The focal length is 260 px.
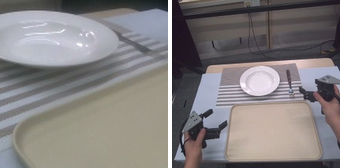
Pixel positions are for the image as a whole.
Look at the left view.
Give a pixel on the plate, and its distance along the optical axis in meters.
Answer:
[41, 39], 0.425 meters

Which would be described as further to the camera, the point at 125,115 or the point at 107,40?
the point at 107,40

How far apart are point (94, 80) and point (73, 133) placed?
0.374 feet

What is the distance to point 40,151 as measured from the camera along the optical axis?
0.716 ft

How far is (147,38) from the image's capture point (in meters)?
0.507

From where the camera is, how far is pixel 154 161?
22.7 centimetres

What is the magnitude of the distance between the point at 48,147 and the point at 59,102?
0.244 feet

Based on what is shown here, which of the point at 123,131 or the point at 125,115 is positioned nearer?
the point at 123,131

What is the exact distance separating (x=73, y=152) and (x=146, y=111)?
0.354 ft

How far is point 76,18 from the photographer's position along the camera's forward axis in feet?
1.497

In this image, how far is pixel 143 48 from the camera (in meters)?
0.457

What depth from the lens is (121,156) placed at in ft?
0.741

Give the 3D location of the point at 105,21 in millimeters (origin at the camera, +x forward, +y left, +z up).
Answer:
(573, -45, 136)

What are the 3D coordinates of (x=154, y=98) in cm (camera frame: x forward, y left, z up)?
(31.6, -8.4, -1.7)

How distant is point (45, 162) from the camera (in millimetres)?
208

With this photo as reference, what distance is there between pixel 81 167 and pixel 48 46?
0.793 ft

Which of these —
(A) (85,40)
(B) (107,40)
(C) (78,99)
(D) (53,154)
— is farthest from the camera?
(A) (85,40)

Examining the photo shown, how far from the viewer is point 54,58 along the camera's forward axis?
374 millimetres
